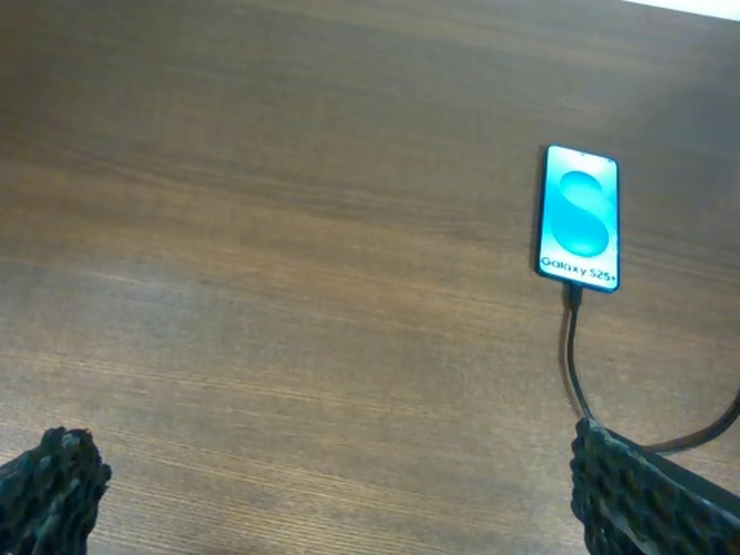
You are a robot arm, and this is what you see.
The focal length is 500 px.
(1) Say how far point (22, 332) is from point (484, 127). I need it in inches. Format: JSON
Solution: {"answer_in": 18}
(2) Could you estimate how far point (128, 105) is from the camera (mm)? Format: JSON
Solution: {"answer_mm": 481}
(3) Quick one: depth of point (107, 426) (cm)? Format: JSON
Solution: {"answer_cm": 35}
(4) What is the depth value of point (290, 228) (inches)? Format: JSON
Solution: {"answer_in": 18}
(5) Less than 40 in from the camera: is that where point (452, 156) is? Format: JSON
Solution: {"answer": true}
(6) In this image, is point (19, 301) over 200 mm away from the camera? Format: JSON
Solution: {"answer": true}
